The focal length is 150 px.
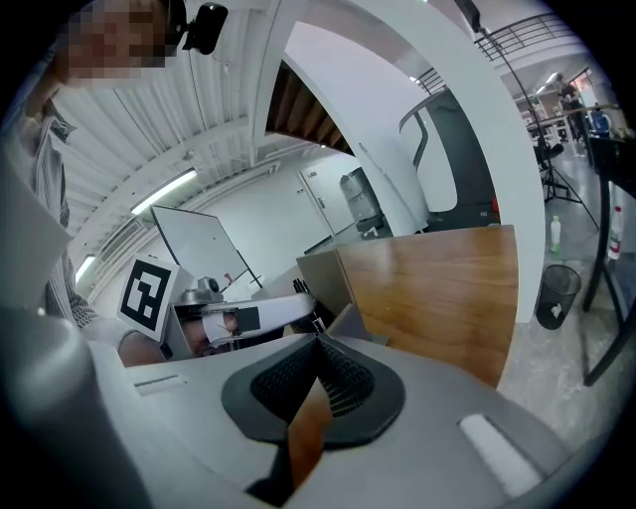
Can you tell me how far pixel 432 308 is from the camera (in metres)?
0.193

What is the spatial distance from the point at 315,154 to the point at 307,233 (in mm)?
2335

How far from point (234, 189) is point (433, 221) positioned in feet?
12.189

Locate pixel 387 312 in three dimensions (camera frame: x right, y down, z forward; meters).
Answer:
(0.122, 0.099, 0.242)

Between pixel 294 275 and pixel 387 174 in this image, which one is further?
pixel 387 174

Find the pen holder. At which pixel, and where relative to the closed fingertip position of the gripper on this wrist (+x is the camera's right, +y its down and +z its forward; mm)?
[320, 277], offset (10, -27, 72)

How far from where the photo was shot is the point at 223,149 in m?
2.052

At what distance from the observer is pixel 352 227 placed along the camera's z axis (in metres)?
3.888

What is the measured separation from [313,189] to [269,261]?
2.215 m

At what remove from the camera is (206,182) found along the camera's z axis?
2.599 meters

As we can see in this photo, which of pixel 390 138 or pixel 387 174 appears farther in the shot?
pixel 390 138

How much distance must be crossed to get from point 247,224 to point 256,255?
2.531 ft

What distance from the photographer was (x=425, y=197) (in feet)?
3.559

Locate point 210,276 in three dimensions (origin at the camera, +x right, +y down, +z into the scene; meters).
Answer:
(-0.927, 0.177, 1.126)

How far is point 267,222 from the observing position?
343.1cm

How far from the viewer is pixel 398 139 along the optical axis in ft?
3.938

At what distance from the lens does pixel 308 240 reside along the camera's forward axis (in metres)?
3.812

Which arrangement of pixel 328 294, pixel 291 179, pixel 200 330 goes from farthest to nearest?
1. pixel 291 179
2. pixel 328 294
3. pixel 200 330
